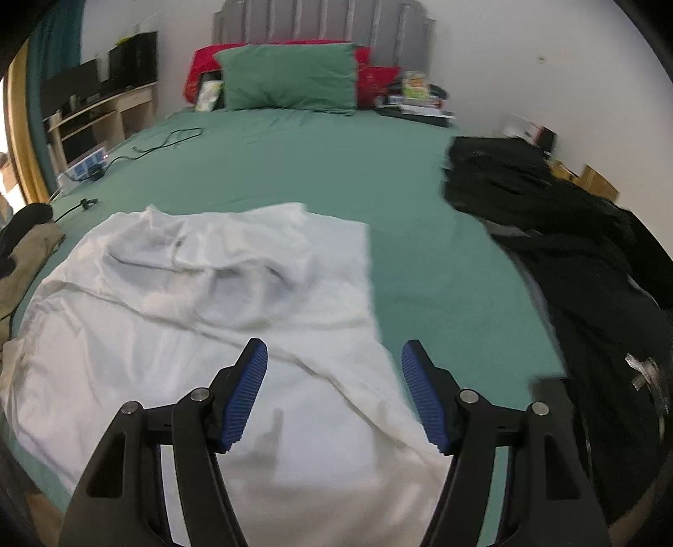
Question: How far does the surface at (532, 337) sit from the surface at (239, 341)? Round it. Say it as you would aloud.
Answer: Thirty-three centimetres.

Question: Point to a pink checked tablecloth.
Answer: Pink checked tablecloth not found.

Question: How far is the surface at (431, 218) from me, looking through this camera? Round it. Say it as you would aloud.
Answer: Forty centimetres.

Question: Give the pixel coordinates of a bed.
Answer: (336, 168)

